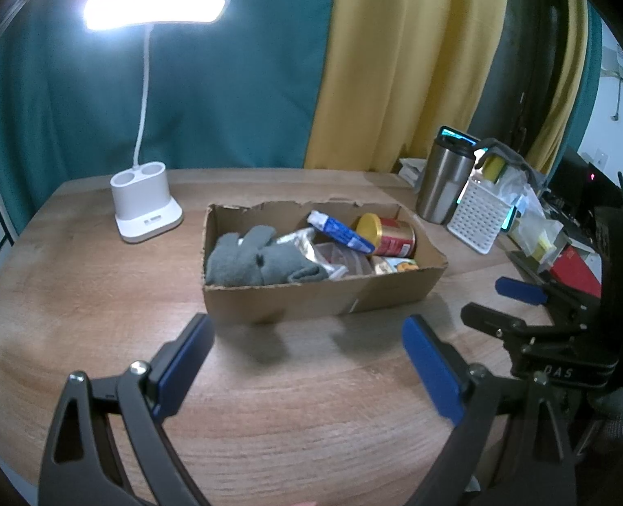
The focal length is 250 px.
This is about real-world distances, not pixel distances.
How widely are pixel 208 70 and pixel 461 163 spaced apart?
0.47m

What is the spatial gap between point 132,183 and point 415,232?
388mm

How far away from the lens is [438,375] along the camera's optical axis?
0.249 feet

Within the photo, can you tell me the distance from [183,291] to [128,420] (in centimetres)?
22.3

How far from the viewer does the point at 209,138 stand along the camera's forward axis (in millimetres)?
426

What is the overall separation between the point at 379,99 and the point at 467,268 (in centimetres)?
36.8

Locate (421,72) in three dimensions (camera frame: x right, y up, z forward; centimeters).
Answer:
(26.2, 42.3, 43.0)

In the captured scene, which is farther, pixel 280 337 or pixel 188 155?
pixel 188 155

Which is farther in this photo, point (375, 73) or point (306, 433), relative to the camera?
point (375, 73)

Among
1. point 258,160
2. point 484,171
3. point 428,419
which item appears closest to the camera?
point 428,419

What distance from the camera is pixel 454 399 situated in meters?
0.06

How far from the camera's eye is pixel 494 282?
0.34m

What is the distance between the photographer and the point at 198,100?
36.0 centimetres

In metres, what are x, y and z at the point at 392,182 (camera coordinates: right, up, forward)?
(0.195, 0.168, 0.559)

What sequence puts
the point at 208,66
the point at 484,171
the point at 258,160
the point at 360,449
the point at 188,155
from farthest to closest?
1. the point at 258,160
2. the point at 188,155
3. the point at 484,171
4. the point at 208,66
5. the point at 360,449

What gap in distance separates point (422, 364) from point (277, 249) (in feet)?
0.52

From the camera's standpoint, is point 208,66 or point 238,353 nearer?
point 238,353

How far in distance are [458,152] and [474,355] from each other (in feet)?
1.04

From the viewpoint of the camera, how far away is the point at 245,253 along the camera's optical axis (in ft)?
0.68

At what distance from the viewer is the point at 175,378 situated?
0.235ft

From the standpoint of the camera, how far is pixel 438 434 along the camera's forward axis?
167mm

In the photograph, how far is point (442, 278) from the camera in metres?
0.33

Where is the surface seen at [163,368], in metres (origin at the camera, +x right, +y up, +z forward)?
(-0.052, -0.040, 0.069)
